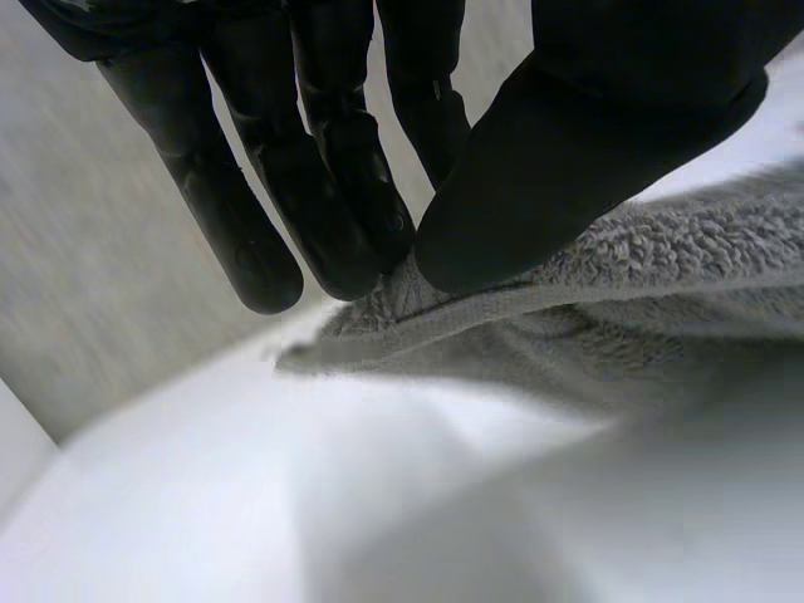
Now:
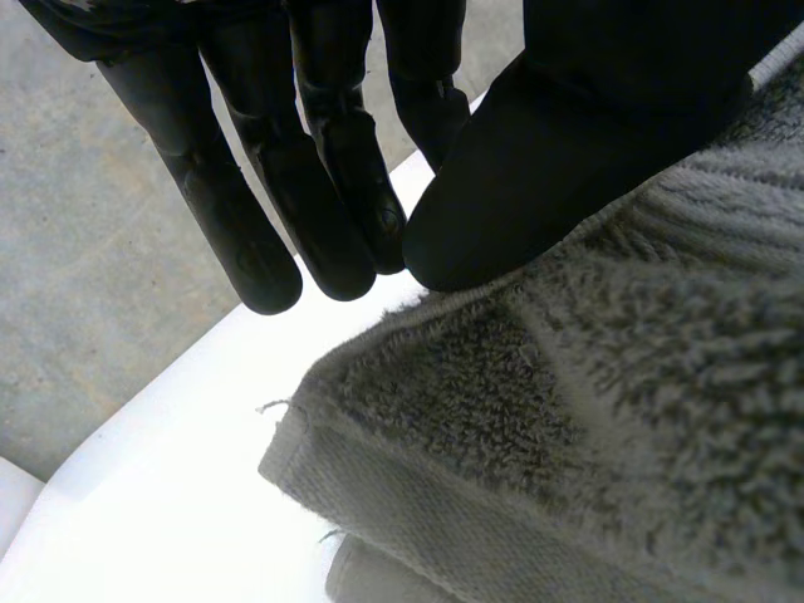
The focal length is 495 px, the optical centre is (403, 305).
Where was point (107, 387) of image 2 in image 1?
[123, 381]
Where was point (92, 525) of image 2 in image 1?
[98, 482]
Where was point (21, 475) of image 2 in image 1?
[42, 434]
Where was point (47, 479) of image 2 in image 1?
[62, 446]
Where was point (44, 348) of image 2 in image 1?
[87, 341]
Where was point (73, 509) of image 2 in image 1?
[83, 468]
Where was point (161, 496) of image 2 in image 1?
[154, 472]
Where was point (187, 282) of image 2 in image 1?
[206, 315]
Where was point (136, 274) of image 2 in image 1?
[170, 301]
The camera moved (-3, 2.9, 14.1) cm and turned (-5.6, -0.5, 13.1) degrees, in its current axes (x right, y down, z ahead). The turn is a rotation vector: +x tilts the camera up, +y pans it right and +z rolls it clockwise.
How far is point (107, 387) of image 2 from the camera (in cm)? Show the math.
In image 1: (123, 381)
Lens distortion: small
With the camera's turn undone = (123, 381) rotated by (5.6, 0.5, -13.1) degrees = (152, 392)
Shift in x = 152 - 107 = 45 px
Pixels from centre = 152 - 403 = -251 px
Depth = (focal length · move right - pixels from centre · move ahead) / shift = (495 · (-3) - (-251) · 14.1) / 45 = (-1485 - (-3539.1)) / 45 = 2054.1 / 45 = 45.6 cm
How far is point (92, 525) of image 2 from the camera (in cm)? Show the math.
In image 1: (98, 482)
Lens distortion: small
With the camera's turn undone = (98, 482) rotated by (5.6, 0.5, -13.1) degrees = (155, 489)
Shift in x = 155 - 92 = 63 px
Pixels from centre = 155 - 403 = -248 px
Depth = (focal length · move right - pixels from centre · move ahead) / shift = (495 · (-3) - (-248) · 14.1) / 63 = (-1485 - (-3496.8)) / 63 = 2011.8 / 63 = 31.9 cm
